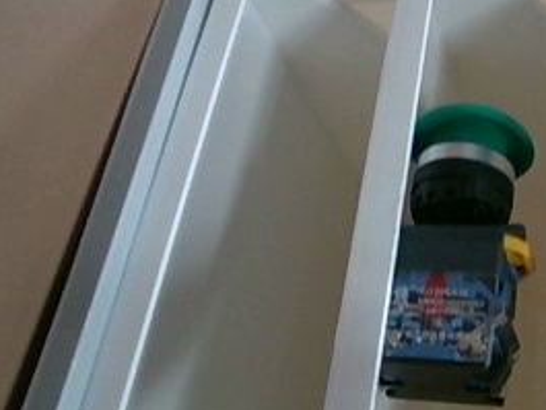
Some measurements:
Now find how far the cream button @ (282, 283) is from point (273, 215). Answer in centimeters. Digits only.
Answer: Cream button not visible.
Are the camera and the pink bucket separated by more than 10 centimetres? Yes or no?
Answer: Pink bucket not found.
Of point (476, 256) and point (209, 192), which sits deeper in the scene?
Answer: point (209, 192)
